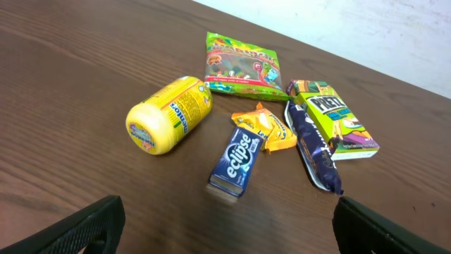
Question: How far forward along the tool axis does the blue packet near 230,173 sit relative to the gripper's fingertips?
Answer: Approximately 121 millimeters.

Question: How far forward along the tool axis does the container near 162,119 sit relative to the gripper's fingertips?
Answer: Approximately 131 millimeters.

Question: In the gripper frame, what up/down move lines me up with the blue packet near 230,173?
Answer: 74 millimeters down.

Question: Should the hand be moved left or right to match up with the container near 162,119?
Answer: Left.

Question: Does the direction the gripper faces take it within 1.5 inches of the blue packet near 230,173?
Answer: No.

